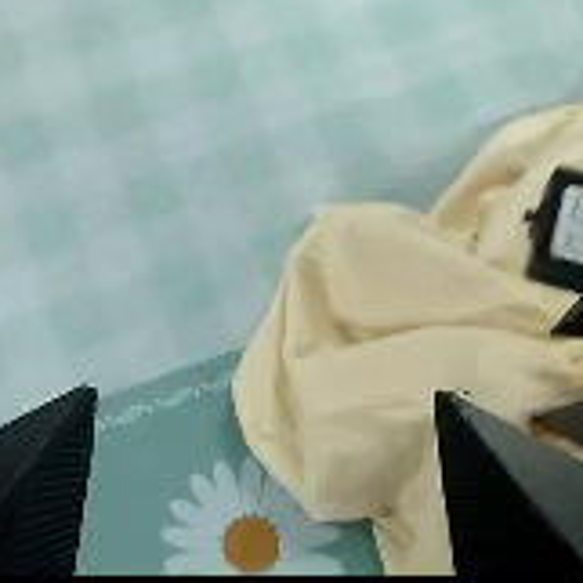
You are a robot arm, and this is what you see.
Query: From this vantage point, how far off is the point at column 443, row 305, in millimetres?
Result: approx. 593 millimeters
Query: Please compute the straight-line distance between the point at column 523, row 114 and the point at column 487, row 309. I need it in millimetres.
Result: approx. 178 millimeters
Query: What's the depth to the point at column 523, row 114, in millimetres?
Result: approx. 674 millimeters
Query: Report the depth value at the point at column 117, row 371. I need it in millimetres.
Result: approx. 611 millimeters
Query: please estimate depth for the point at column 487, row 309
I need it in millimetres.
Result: approx. 588 millimeters
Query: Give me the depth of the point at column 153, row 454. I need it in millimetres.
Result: approx. 595 millimeters
